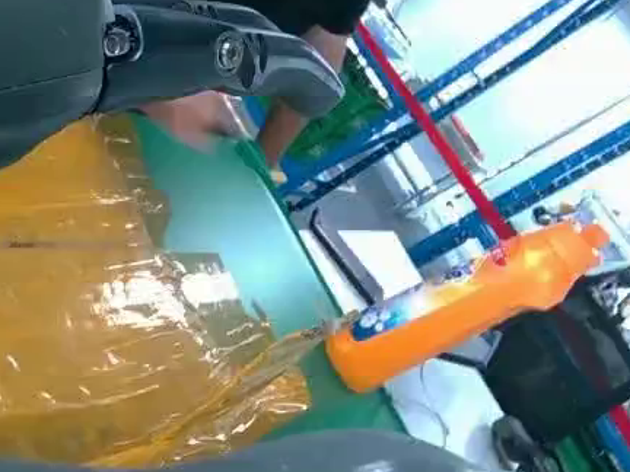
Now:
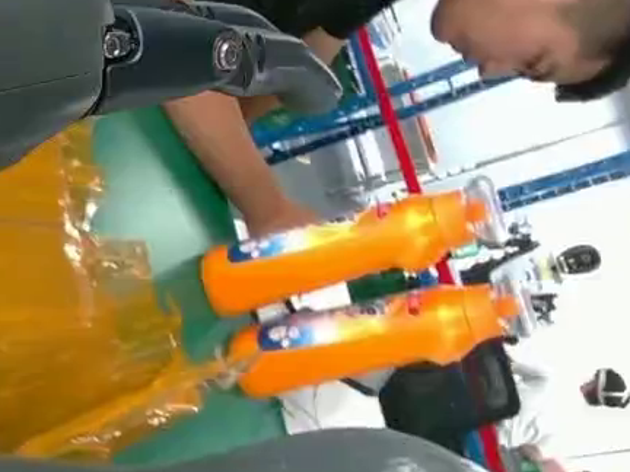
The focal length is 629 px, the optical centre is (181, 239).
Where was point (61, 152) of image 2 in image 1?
[123, 181]
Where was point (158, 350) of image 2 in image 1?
[255, 352]
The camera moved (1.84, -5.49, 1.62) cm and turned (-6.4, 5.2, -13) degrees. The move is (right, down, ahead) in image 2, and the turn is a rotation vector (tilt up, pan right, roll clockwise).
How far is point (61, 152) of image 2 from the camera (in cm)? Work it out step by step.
Match in image 1: (123, 181)
Lens distortion: small
Corrected for the turn = (123, 181) rotated by (6.4, -5.2, 13) degrees = (87, 90)
Shift in y = 90 - 152 = -62 px
Pixels from centre = 90 - 239 = -149 px
Depth = (focal length * move down - pixels from centre * move ahead) / shift = (629 * (-5.49) - (-149) * 1.62) / (-62) = (-3453.21 - (-241.38)) / (-62) = -3211.83 / (-62) = 51.8 cm
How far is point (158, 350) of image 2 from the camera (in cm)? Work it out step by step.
Match in image 1: (255, 352)
Lens distortion: small
Corrected for the turn = (255, 352) rotated by (6.4, -5.2, 13) degrees = (178, 288)
Shift in y = 288 - 350 = -62 px
Pixels from centre = 288 - 239 = 49 px
Depth = (focal length * move down - pixels from centre * move ahead) / shift = (629 * (-5.49) - 49 * 1.62) / (-62) = (-3453.21 - 79.38) / (-62) = -3532.59 / (-62) = 57.0 cm
